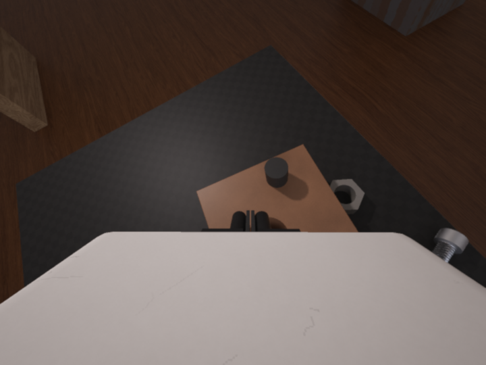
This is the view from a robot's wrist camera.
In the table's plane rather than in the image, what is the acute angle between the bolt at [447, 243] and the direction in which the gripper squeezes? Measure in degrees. 47
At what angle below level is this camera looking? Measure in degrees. 65
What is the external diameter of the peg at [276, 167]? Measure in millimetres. 23
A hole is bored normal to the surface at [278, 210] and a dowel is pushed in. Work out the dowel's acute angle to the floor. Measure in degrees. 90
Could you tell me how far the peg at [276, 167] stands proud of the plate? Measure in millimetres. 24
